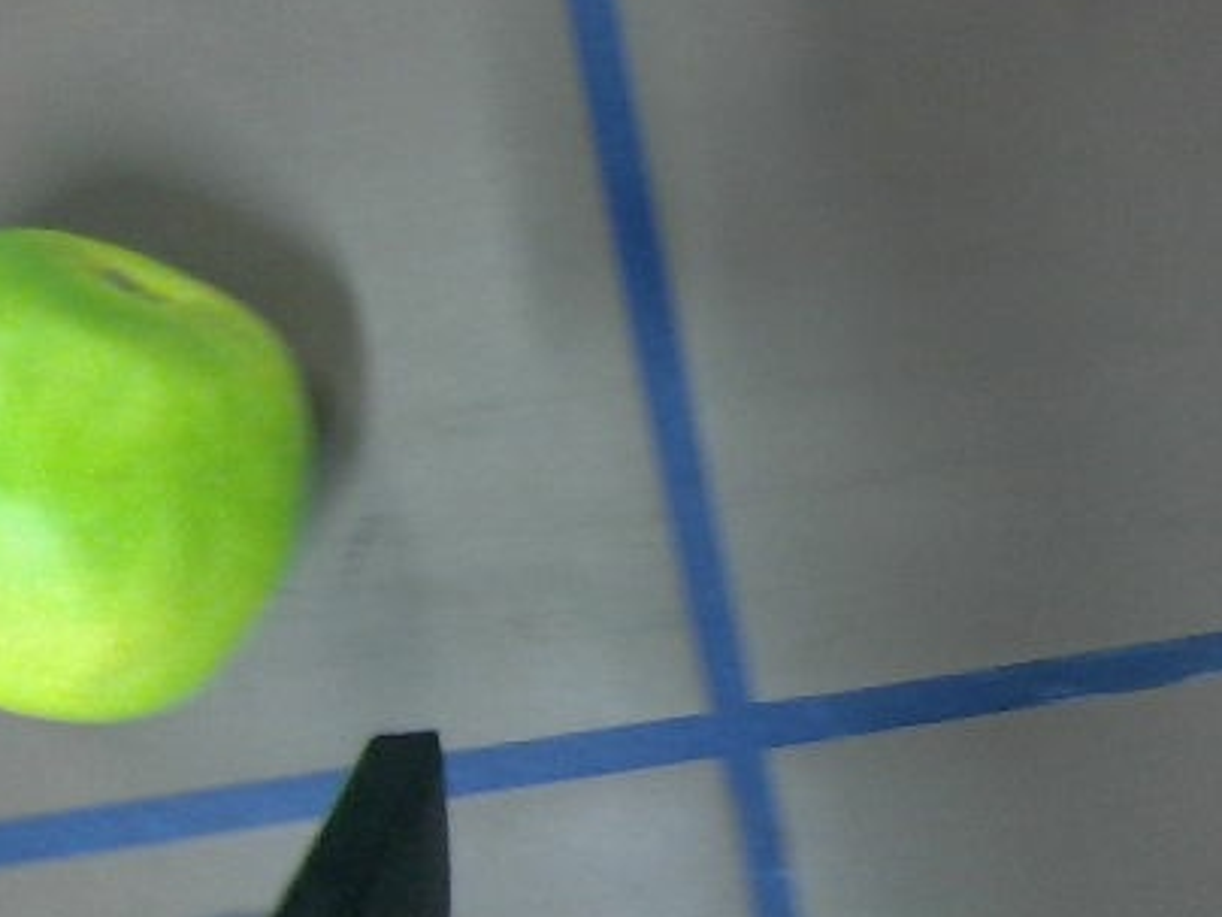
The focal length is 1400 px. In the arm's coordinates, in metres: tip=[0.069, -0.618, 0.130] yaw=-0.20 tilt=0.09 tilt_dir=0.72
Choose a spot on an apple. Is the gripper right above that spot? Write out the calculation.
Apple: at (52, 449)
Spot straight below the gripper: (785, 503)
Error right in the picture ≈ -0.118 m
Error up in the picture ≈ 0.027 m
Picture right, in the arm's axes = (cos(yaw), sin(yaw)) = (cos(-0.20), sin(-0.20)) = (0.980, -0.199)
Picture up, in the arm's axes = (-sin(yaw), cos(yaw)) = (0.199, 0.980)
Move = error right × picture right + error up × picture up = -0.118 × (0.980, -0.199) + 0.027 × (0.199, 0.980) = (-0.110, 0.050) m
Goal = tip + move = (0.069, -0.618) + (-0.110, 0.050) = (-0.041, -0.568) m
Length of the move = √((-0.110)² + 0.050²) = 0.121 m
Lined up (within 0.02 m)? 0.121 ≥ 0.02, so no
